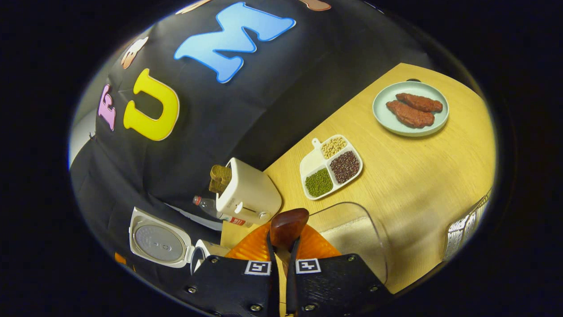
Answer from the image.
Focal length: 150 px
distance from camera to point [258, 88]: 38.3cm
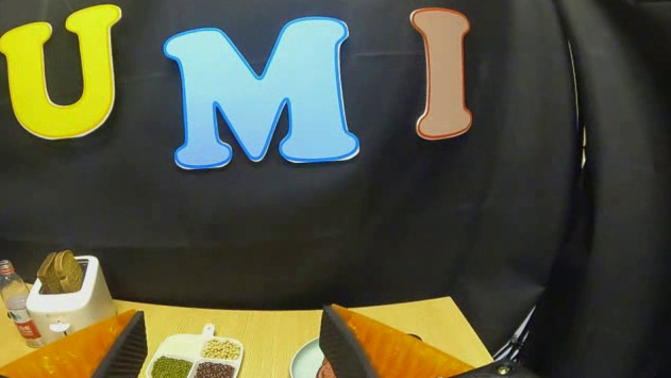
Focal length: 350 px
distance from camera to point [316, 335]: 58.6cm
